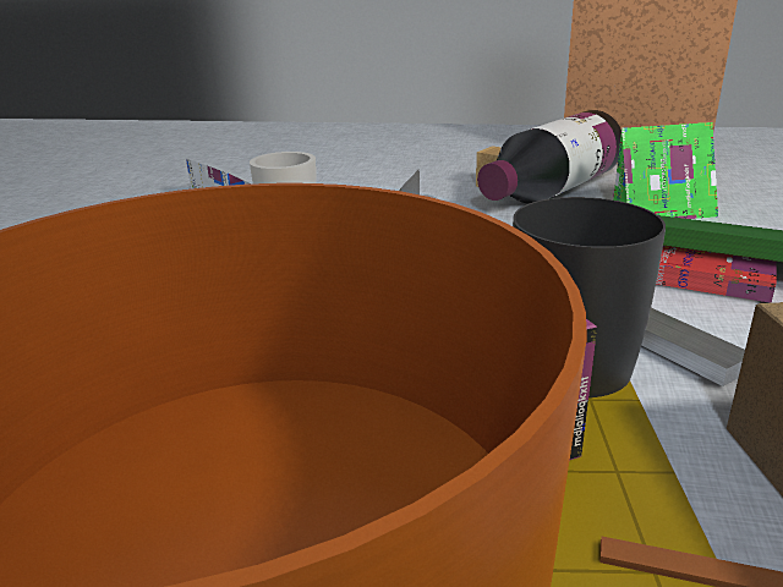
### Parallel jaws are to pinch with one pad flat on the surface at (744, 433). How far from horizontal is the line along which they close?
Approx. 0°

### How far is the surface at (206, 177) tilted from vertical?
Approx. 0°

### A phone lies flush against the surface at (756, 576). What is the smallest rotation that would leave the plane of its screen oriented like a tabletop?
Approx. 0°

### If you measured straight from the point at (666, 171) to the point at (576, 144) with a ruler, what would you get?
Approx. 3 in

